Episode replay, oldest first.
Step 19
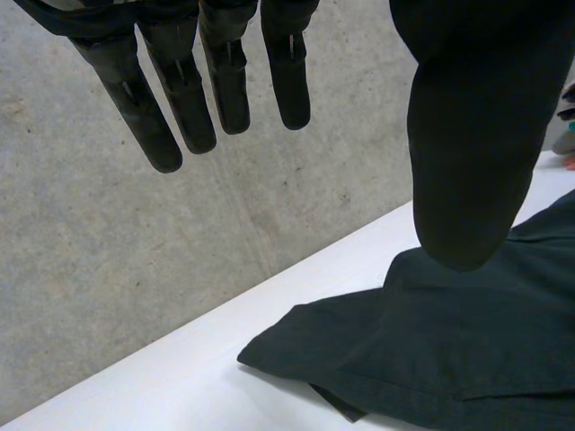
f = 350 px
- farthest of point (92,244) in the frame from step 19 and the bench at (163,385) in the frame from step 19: Point (92,244) in the frame from step 19
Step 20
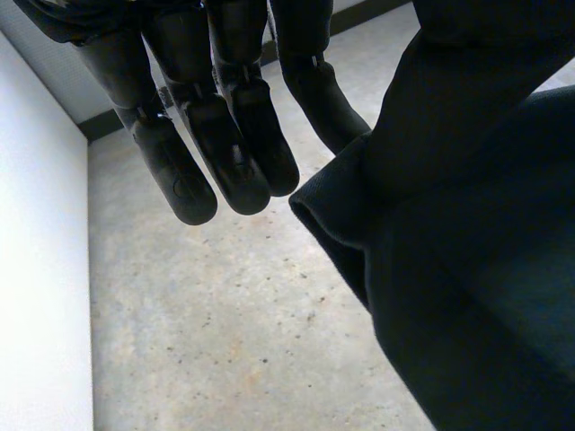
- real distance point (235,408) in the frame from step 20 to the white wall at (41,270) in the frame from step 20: 43.9 cm
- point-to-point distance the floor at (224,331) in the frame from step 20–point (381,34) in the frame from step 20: 119.2 cm
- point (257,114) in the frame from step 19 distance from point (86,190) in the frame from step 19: 31.1 cm
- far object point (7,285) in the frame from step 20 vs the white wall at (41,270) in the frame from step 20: The white wall at (41,270) in the frame from step 20
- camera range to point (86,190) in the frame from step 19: 53.7 cm
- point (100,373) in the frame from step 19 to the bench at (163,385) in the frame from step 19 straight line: 17.9 cm
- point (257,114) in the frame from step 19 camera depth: 64.4 cm
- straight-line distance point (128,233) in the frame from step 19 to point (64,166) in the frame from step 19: 13.6 cm
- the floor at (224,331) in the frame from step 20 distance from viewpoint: 63.8 cm
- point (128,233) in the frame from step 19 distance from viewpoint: 56.4 cm
